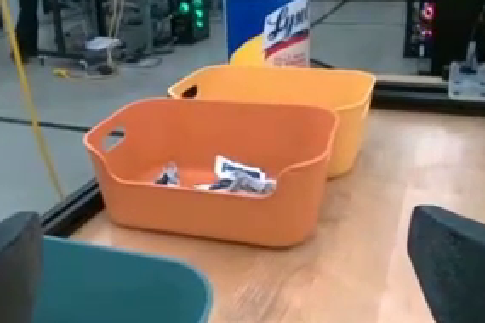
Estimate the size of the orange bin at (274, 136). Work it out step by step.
Physical span ≈ 18.3 cm
Opposite edges: (94, 166), (324, 178)
Span in pixels = sqrt((324 - 94)^2 + (178 - 166)^2) = 230 px
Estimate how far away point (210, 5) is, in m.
4.34
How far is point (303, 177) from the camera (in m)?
0.40
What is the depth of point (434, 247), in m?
0.10
